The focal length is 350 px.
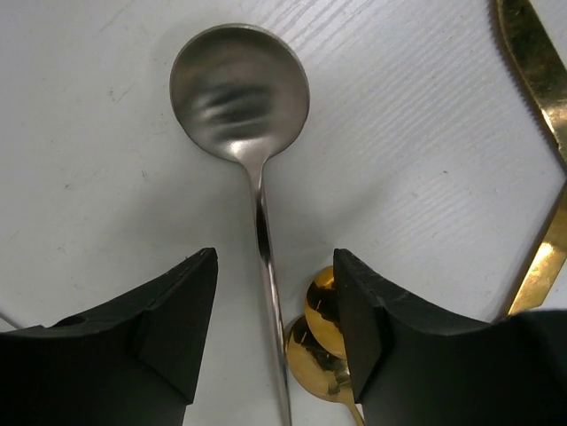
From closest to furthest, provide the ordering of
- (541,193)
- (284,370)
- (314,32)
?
(314,32)
(541,193)
(284,370)

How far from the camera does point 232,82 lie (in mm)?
121

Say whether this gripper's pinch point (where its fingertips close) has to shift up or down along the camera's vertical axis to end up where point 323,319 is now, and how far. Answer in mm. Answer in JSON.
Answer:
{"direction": "down", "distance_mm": 32}

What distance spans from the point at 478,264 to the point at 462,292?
16 mm

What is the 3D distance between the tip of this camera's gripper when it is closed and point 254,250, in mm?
10

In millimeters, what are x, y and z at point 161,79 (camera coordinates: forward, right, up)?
(130, -47, 52)

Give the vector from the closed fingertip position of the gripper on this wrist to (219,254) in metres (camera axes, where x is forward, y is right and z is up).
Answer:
(0.007, -0.024, 0.000)

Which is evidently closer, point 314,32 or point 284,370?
point 314,32

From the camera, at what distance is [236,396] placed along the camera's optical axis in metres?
0.187

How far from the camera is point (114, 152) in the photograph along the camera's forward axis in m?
0.140

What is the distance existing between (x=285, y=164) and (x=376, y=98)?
0.044 meters

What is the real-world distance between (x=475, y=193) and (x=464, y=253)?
28mm

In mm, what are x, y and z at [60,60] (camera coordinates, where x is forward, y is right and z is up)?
(128, -84, 59)

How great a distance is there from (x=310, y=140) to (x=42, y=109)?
10.6 cm

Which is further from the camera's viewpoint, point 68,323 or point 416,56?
point 416,56

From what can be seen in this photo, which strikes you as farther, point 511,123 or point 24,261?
point 24,261

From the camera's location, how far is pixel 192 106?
0.410 ft

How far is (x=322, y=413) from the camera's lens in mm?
191

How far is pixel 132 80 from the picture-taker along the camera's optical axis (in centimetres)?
13.0

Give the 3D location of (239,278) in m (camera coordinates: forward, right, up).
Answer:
(0.161, -0.022, -0.028)

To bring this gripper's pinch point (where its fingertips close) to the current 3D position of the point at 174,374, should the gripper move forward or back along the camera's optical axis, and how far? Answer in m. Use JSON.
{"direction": "back", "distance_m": 0.053}

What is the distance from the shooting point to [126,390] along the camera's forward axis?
0.069 metres

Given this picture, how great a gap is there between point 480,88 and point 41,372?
15.5 centimetres

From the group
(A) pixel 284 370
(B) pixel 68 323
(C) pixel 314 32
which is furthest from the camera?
(A) pixel 284 370

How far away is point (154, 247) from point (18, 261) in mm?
65

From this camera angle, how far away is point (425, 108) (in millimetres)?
134

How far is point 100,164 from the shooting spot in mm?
142
